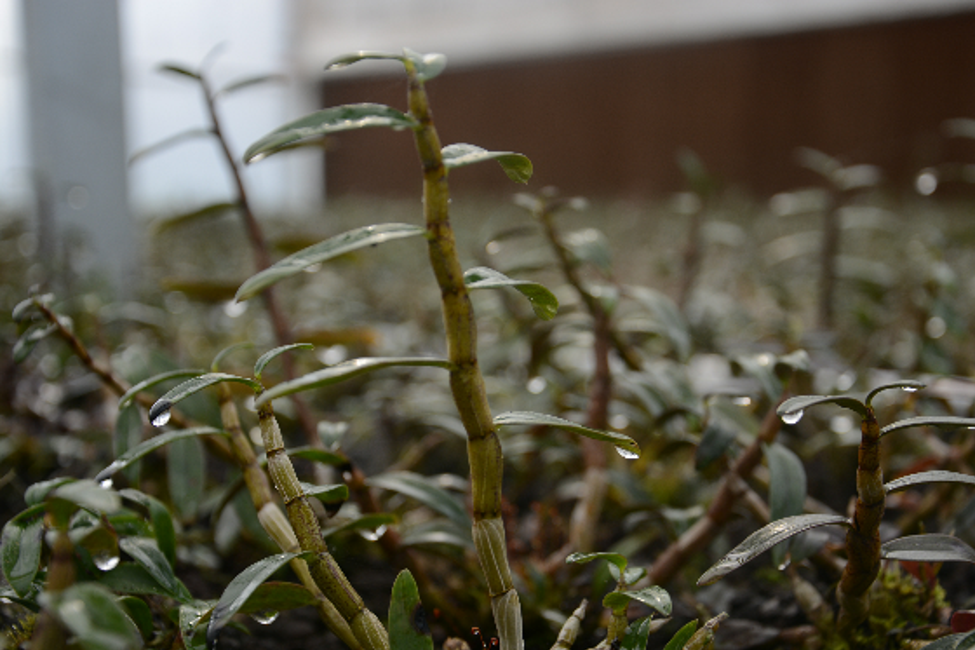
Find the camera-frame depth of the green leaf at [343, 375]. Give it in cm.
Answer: Its depth is about 20.6 cm.
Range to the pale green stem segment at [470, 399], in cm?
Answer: 22.9 cm from the camera.
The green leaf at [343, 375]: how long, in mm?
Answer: 37 mm, roughly.
